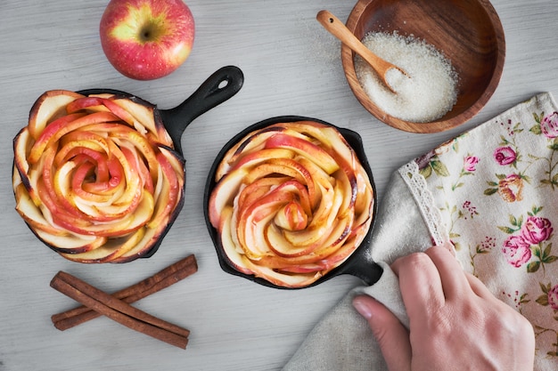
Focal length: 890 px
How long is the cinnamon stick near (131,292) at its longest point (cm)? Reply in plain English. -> Estimated 13.1 cm.
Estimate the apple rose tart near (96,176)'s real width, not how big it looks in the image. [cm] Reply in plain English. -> About 14.5 cm across.
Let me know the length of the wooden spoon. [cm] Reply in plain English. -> Roughly 8.9 cm at its longest.
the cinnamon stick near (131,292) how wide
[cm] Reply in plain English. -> 1.3 cm
